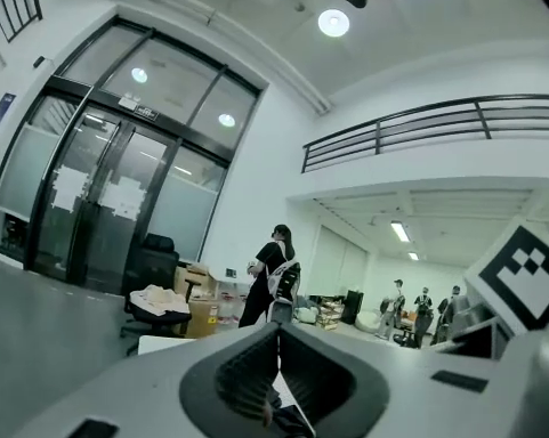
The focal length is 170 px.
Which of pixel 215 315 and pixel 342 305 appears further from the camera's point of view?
pixel 342 305

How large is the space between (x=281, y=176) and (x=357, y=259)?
3917 millimetres

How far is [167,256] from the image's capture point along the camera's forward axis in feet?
5.67

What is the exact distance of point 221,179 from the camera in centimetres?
291.6

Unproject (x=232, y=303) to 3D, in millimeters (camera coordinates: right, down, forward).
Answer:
(-582, 1143, 2128)

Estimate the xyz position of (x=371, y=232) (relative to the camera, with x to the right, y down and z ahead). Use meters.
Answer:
(2.779, 0.330, 4.537)

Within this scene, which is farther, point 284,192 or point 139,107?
point 284,192

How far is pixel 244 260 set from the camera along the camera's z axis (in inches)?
110.32

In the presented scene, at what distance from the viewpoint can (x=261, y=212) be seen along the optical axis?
302.8cm

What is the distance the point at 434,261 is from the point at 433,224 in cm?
255.7

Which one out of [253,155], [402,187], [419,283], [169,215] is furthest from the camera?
[419,283]

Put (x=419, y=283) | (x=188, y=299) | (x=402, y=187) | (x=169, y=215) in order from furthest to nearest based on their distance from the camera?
(x=419, y=283) > (x=169, y=215) > (x=402, y=187) > (x=188, y=299)

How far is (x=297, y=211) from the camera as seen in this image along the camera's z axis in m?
3.52

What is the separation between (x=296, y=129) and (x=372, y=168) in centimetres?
209.0

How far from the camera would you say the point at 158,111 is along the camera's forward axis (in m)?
2.24

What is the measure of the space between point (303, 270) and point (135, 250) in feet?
10.07

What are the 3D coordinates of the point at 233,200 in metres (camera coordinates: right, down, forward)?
(-0.657, -0.308, 2.744)

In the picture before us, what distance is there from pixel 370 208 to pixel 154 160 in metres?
3.89

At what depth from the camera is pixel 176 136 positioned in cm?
240.1

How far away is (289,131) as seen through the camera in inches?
136.70

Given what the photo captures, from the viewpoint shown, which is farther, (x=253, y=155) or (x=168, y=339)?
(x=253, y=155)

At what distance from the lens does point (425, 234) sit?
332.9 cm

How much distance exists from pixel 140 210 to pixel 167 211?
1.241 feet
